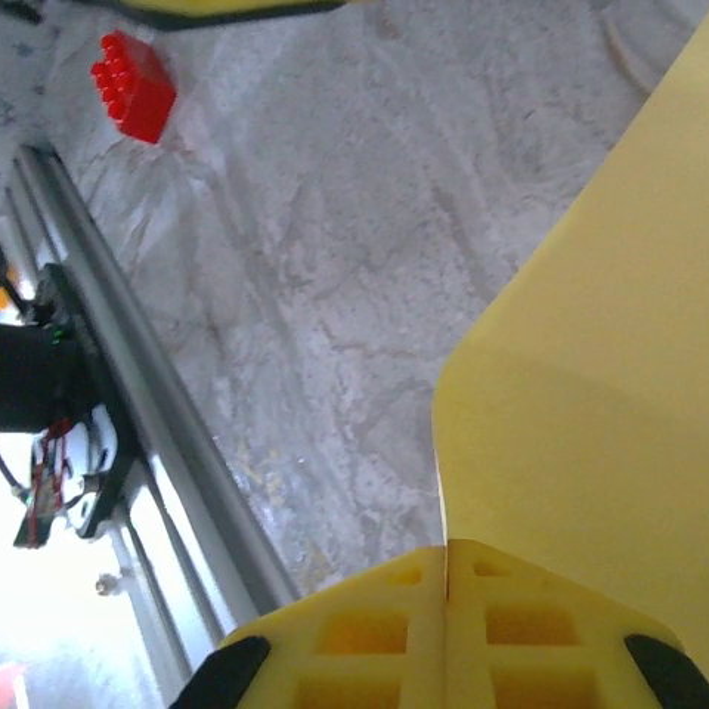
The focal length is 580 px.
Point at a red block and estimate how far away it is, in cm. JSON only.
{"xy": [135, 87], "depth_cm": 28.8}
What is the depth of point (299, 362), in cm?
20.3
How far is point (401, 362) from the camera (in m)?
0.169
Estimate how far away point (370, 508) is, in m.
0.172
